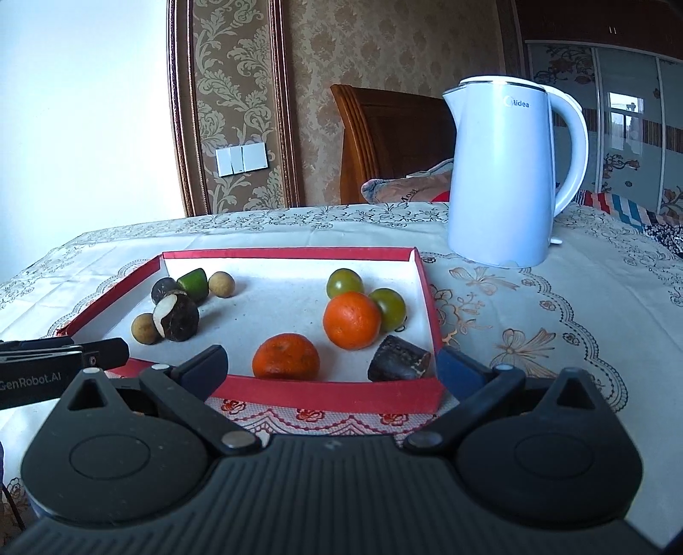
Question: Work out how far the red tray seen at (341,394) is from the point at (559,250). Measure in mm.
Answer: approx 399mm

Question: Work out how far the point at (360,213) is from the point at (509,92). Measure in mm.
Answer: approx 353mm

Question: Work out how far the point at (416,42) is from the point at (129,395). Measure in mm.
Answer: approx 1871mm

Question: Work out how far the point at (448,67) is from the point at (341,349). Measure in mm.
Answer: approx 1987mm

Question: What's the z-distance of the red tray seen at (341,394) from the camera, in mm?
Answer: Approximately 169mm.

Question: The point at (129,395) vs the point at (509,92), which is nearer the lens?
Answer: The nearer one is the point at (129,395).

